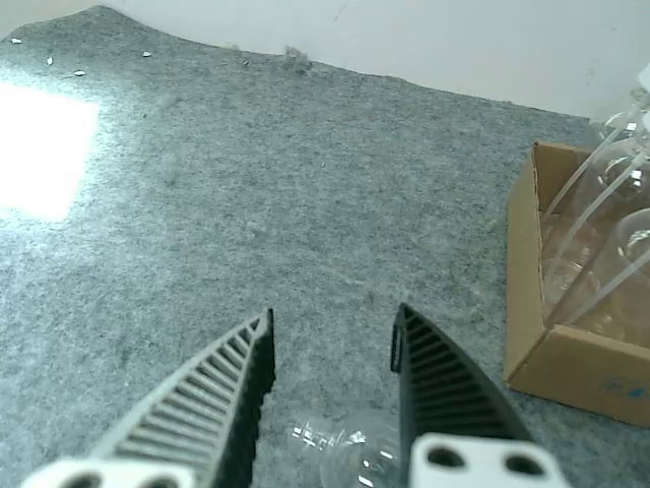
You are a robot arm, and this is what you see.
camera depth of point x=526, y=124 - 0.33 m
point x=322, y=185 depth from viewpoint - 0.29 m
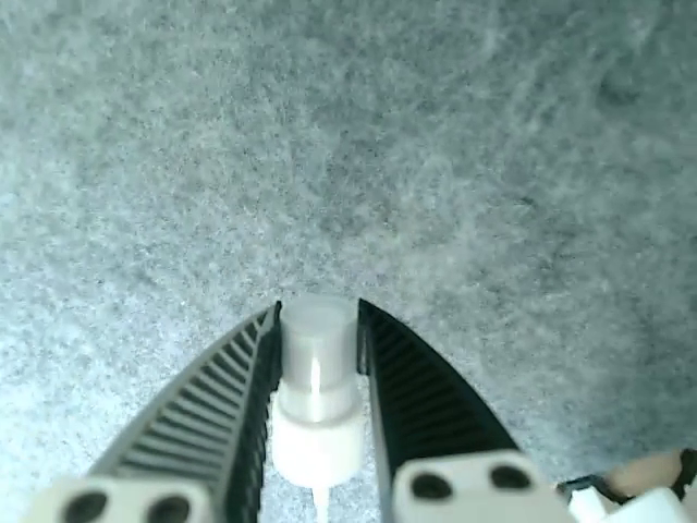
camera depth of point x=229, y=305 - 0.20 m
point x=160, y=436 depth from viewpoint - 0.09 m
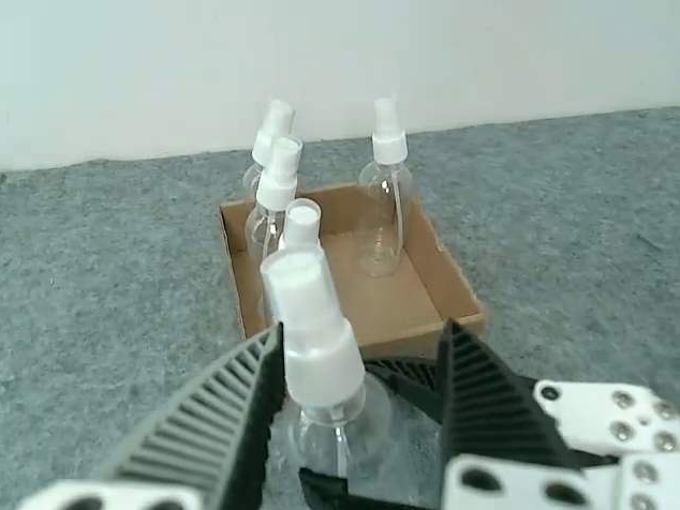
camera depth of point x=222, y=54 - 0.44 m
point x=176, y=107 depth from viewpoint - 0.45 m
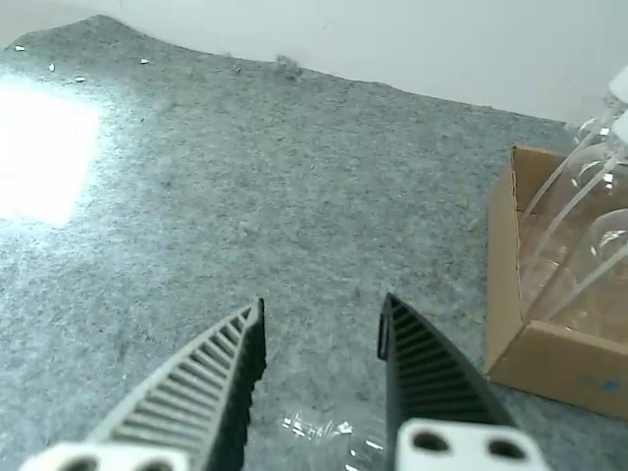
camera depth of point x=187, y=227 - 0.27 m
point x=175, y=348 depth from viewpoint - 0.22 m
